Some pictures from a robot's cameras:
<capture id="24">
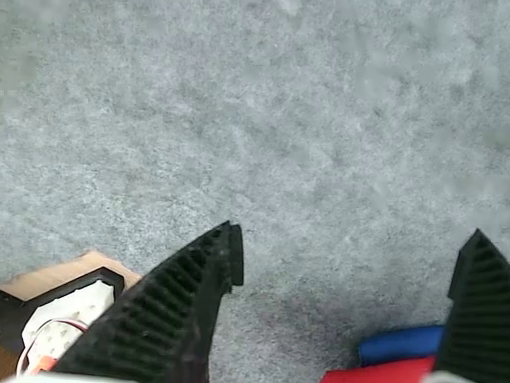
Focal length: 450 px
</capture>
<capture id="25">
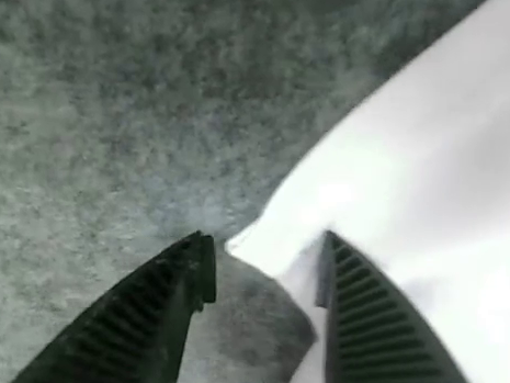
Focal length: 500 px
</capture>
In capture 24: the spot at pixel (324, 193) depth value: 0.229 m.
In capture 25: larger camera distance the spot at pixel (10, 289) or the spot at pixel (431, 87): The spot at pixel (10, 289).
